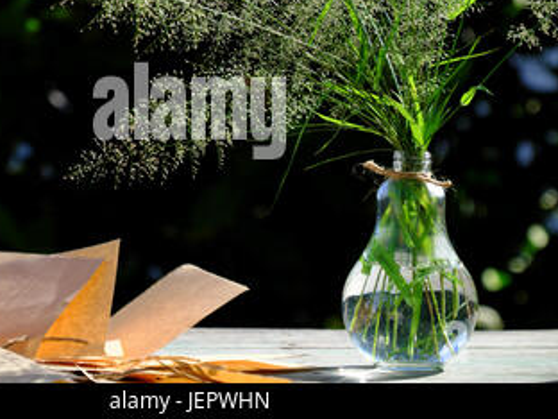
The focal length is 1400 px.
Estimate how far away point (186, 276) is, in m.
0.985
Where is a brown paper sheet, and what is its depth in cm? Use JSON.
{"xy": [8, 296], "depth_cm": 91.7}
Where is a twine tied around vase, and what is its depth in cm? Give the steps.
Pixel: (405, 174)
Opposite edges: (362, 165), (451, 185)
Apparent size = √((451 - 362)² + (185 - 165)²) = 91 px
Actual size ≈ 6.1 cm
Depth = focal length · actual size / apparent size = 1400 · 6.1 / 91 = 93.8 cm
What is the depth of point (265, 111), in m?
0.971
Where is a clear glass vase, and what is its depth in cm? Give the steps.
Pixel: (410, 280)
Opposite edges: (410, 156), (410, 367)
Apparent size = 367 - 156 = 211 px
Actual size ≈ 13.8 cm
Depth = focal length · actual size / apparent size = 1400 · 13.8 / 211 = 91.6 cm
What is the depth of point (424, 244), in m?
0.915
